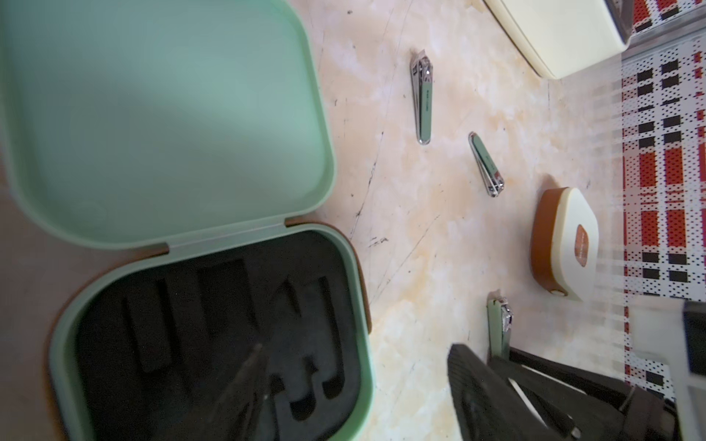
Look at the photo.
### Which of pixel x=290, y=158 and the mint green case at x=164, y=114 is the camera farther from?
pixel x=290, y=158

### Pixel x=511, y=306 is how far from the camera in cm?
roughly 24.3 centimeters

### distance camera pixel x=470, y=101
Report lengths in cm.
roughly 21.6 centimeters

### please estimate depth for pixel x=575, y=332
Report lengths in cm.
roughly 32.9 centimeters

